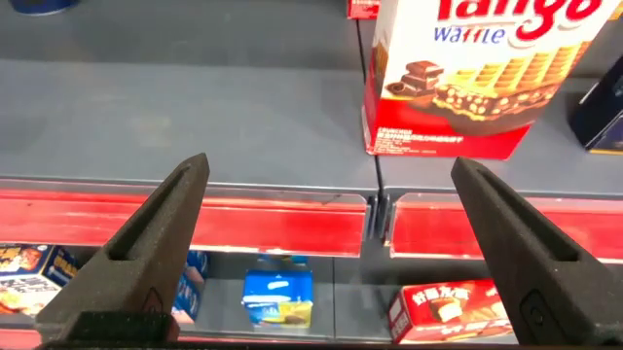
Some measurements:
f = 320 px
Between the surface at column 38, row 52 and the surface at column 551, row 140, the lens is nearest to the surface at column 551, row 140.
The segment joining the surface at column 551, row 140 and the surface at column 281, row 113 has a length of 212 mm.
The camera sees the surface at column 441, row 297 at a depth of 480 mm.
Relative to the surface at column 125, row 251, the surface at column 281, row 113 is further back by 181 mm.
The z-distance from the camera to the surface at column 258, row 70 is 294 mm.
The surface at column 75, row 262 lies at roughly 513 mm from the camera.
